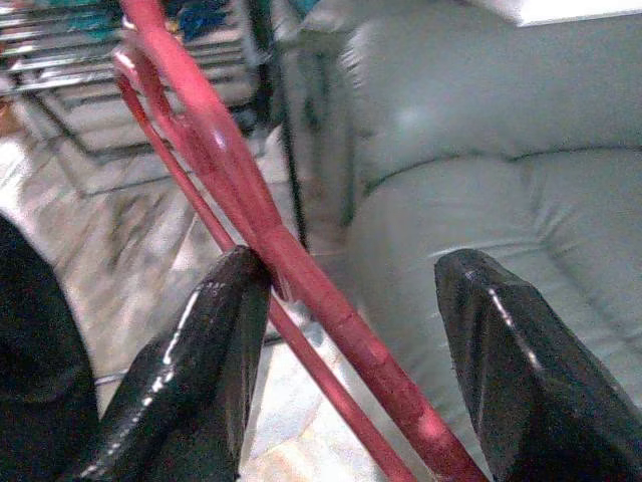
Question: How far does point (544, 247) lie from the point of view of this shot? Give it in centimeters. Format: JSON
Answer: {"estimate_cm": 49.9}

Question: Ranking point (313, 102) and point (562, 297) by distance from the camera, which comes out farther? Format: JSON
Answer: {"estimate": "point (313, 102)"}

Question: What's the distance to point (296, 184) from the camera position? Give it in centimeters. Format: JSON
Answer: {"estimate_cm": 74.7}

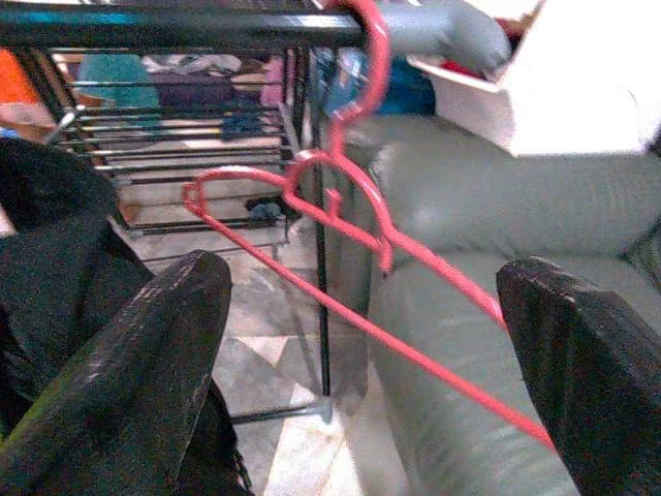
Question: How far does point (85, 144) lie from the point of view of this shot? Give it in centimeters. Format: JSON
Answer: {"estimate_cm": 97.0}

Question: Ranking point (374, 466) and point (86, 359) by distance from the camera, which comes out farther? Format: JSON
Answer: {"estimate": "point (374, 466)"}

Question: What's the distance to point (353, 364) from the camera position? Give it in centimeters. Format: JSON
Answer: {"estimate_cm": 103.9}

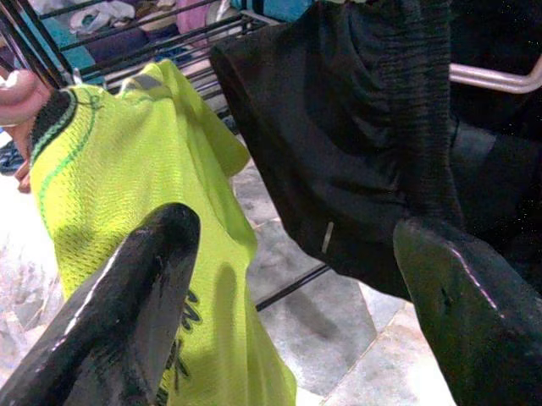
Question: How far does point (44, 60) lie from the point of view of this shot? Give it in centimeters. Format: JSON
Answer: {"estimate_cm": 72.7}

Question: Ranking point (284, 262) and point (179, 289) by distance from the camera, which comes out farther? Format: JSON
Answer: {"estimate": "point (284, 262)"}

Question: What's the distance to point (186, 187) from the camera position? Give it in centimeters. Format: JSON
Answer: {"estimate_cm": 18.6}

